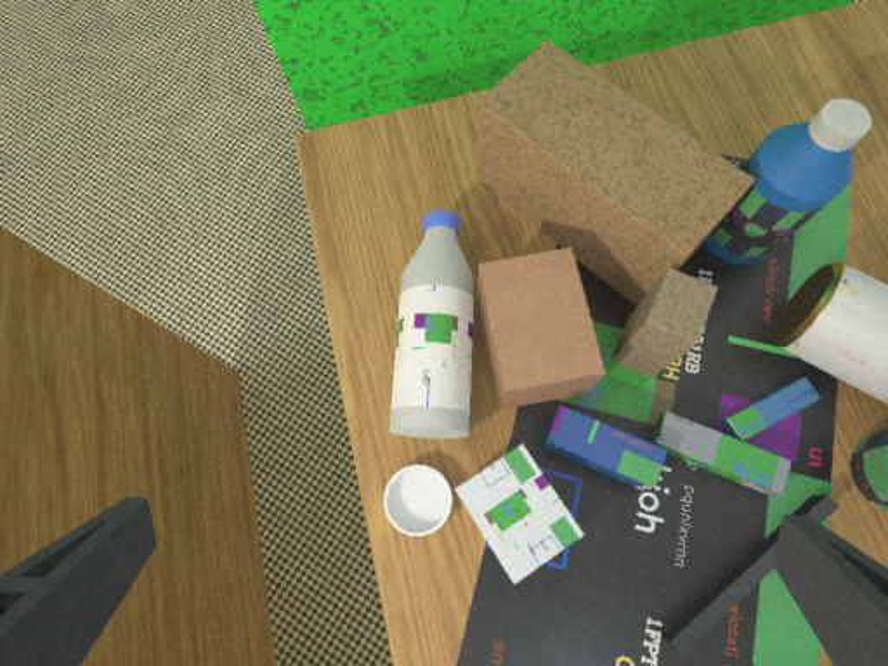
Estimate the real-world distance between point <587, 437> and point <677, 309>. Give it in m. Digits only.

0.11

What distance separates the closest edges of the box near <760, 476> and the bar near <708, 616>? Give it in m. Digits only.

0.02

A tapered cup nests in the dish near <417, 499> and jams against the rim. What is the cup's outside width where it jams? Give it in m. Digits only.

0.05

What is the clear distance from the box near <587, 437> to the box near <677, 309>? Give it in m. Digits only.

0.06

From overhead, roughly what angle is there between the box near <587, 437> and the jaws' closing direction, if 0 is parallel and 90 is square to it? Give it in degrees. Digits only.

23

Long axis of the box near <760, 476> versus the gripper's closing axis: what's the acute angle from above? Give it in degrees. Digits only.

22

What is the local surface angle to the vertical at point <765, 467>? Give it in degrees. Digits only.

90

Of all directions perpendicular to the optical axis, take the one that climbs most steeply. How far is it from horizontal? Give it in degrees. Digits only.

18

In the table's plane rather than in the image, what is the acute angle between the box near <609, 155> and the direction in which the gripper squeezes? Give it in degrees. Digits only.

42

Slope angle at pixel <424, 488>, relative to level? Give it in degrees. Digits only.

0

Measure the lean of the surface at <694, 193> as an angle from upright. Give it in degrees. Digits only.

90

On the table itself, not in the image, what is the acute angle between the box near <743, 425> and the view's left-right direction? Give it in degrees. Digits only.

26

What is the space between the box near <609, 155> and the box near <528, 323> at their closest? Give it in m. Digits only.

0.03

